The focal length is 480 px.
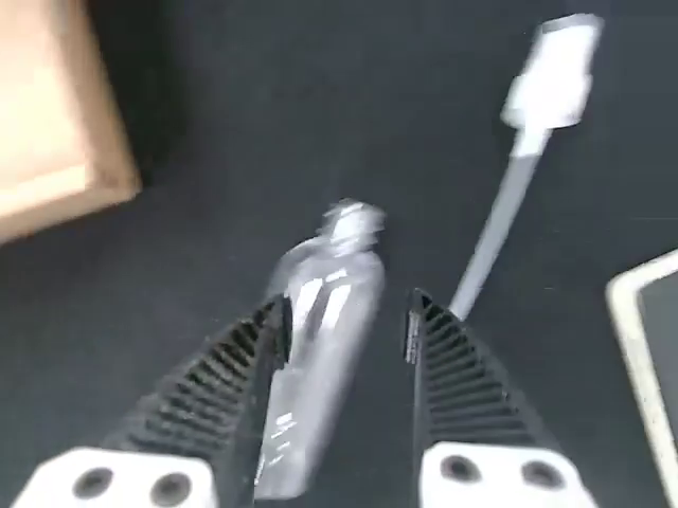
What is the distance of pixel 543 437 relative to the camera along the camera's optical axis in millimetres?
85

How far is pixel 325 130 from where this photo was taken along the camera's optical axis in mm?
208

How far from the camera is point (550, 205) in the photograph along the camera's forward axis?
0.221 metres

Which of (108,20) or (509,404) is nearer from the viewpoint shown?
(509,404)

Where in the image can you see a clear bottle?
[319, 339]

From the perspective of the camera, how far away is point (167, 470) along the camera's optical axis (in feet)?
0.247

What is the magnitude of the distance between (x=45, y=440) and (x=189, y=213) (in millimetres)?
113

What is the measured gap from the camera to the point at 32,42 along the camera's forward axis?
19.0cm

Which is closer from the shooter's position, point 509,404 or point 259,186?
point 509,404

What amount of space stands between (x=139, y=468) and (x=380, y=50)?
18.7 centimetres

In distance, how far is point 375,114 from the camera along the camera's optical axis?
0.210 metres

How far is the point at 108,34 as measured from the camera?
0.198 meters

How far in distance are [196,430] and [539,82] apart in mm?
204

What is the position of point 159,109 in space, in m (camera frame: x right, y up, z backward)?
(-0.072, 0.057, -0.201)

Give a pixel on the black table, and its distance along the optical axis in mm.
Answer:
(213, 95), 203 mm

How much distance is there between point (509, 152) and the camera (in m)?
0.217

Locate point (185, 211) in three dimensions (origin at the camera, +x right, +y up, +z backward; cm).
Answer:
(-6.2, 1.5, -20.4)

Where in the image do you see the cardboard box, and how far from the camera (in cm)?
(48, 127), 19.4 cm
